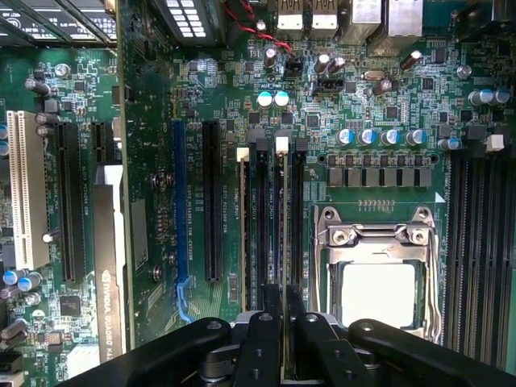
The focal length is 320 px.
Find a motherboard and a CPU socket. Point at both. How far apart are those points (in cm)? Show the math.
Motherboard: pixel (180, 175), depth ≈ 18.3 cm
CPU socket: pixel (382, 266), depth ≈ 18.3 cm
Difference across the image ≈ 12.8 cm
Depth difference = 18.3 - 18.3 = 0.0 cm
Distance = √(difference across the image² + depth difference²) = √(12.8² + 0.0²) = 12.8 cm
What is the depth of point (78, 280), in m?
0.182
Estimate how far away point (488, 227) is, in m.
0.187
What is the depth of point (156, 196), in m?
0.144
